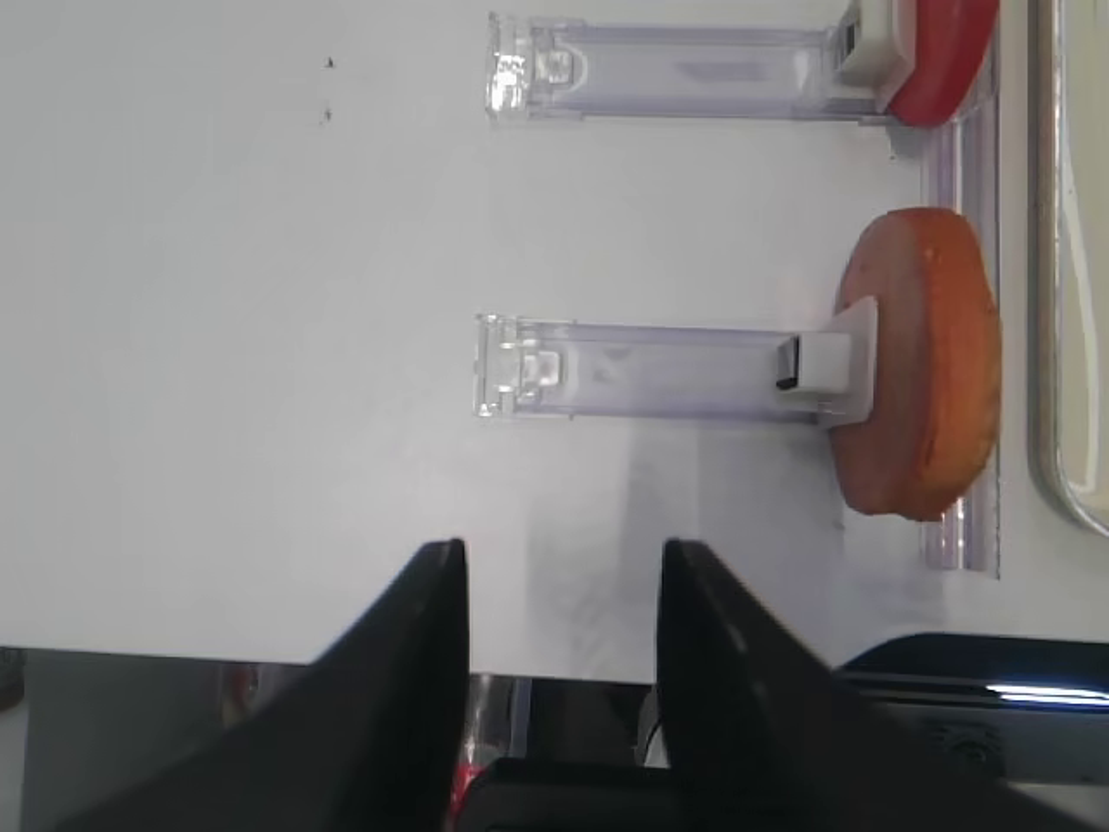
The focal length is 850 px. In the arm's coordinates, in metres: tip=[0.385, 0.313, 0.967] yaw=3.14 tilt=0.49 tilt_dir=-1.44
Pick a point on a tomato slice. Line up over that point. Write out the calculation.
Tomato slice: pixel (953, 26)
Going straight down, the gripper lands at: (591, 513)
Gap right in the image ≈ 0.110 m
Gap up in the image ≈ 0.144 m
Image right, in the arm's axes = (cos(yaw), sin(yaw)) = (cos(3.14), sin(3.14)) = (-1.000, 0.002)
Image up, in the arm's axes = (-sin(yaw), cos(yaw)) = (-0.002, -1.000)
Move = gap right × image right + gap up × image up = 0.110 × (-1.000, 0.002) + 0.144 × (-0.002, -1.000) = (-0.110, -0.144) m
Target = tip + move = (0.385, 0.313) + (-0.110, -0.144) = (0.275, 0.169) m
Distance to move = √((-0.110)² + (-0.144)²) = 0.181 m
Lined up before the move (within 0.02 m)? 0.181 ≥ 0.02, so no
